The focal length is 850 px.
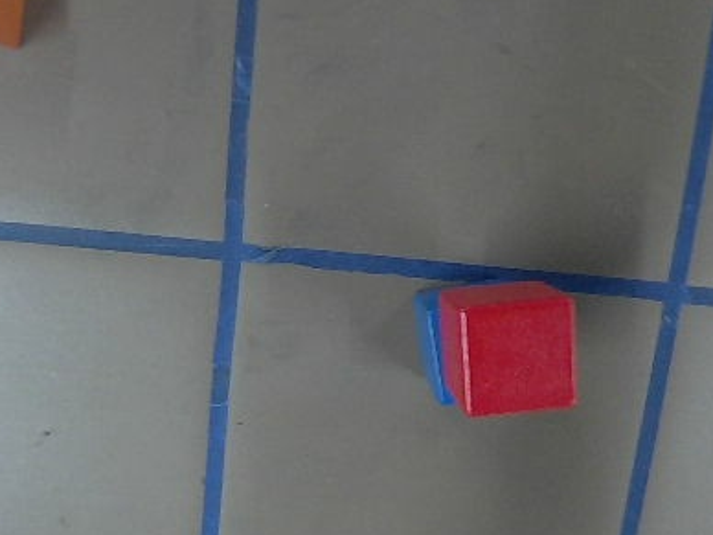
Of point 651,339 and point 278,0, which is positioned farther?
point 651,339

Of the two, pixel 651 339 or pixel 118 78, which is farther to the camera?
pixel 651 339

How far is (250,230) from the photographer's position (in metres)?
0.447

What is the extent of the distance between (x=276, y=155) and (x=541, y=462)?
222mm

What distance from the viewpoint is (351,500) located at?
0.472m

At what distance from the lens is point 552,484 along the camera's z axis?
18.87 inches

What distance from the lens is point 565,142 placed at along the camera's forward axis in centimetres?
45.3

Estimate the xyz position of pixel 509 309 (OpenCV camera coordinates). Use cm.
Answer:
(6.4, 1.8, 36.4)

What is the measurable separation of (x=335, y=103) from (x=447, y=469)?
0.207 m

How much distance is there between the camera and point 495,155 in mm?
452

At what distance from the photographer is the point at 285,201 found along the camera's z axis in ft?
1.464

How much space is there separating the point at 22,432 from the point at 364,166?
0.234 meters

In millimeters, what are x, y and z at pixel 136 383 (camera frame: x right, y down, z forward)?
(-119, 62, 453)

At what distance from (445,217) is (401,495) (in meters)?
0.156

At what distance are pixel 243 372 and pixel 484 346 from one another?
149 mm

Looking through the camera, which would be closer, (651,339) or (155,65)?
(155,65)

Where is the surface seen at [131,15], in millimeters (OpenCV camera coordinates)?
(-112, -124, 428)

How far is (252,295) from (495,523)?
0.618 feet

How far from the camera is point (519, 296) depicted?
37.4cm

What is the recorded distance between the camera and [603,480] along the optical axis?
48.1 centimetres

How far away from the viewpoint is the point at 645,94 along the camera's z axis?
453mm
